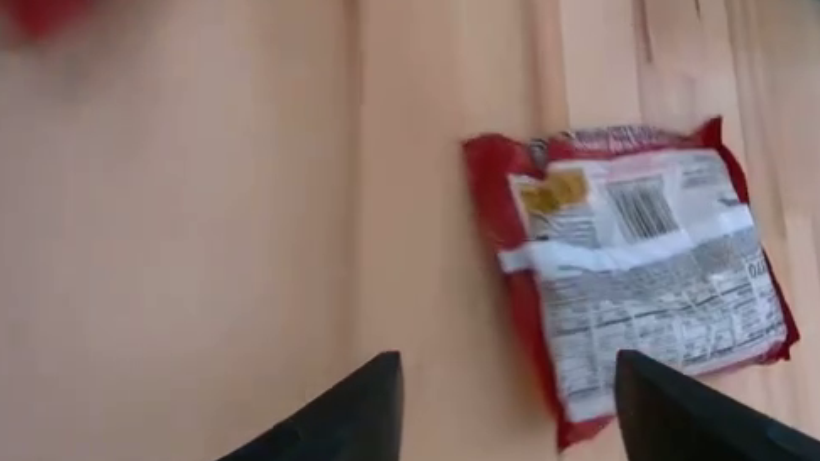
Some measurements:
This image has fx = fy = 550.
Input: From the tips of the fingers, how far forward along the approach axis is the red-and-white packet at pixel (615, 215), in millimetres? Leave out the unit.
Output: 111
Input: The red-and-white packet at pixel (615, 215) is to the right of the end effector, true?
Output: yes
